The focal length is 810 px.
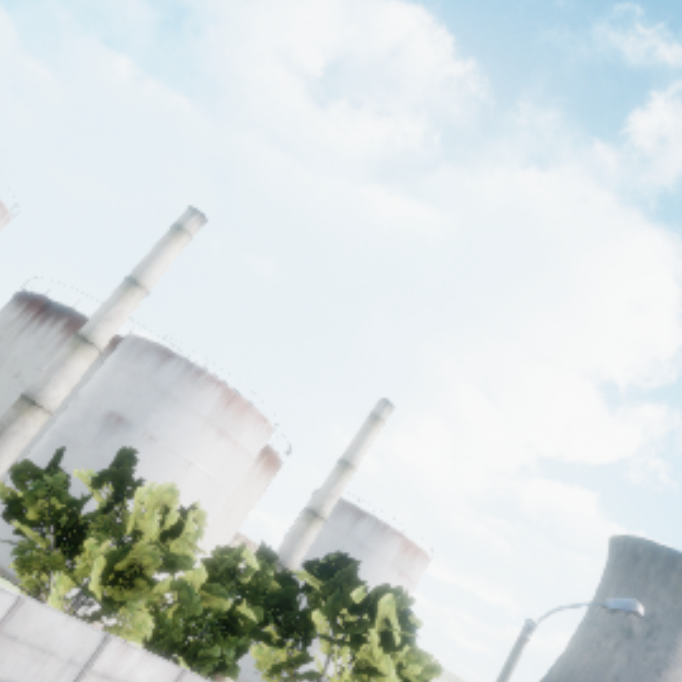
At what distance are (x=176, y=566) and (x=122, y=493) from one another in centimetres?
295

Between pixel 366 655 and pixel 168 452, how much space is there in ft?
91.1

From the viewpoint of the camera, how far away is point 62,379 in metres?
54.5

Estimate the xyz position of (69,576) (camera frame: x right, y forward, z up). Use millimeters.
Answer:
(-7634, 26232, -7001)

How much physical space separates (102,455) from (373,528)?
1050 inches

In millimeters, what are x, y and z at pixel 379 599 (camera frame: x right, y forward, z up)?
(1923, 34421, -10843)

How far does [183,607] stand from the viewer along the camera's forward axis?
91.1 feet

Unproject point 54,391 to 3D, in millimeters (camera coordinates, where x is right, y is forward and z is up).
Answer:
(-16727, 54271, -3121)

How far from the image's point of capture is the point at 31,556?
2549cm

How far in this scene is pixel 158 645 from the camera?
30.8 metres

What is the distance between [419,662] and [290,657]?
17.5 feet

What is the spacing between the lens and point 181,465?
58993mm

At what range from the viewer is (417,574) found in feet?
252

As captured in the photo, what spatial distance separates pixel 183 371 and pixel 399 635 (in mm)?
30825

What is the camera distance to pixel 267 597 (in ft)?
110

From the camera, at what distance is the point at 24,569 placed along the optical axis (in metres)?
26.1

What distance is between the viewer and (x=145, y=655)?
2406 centimetres
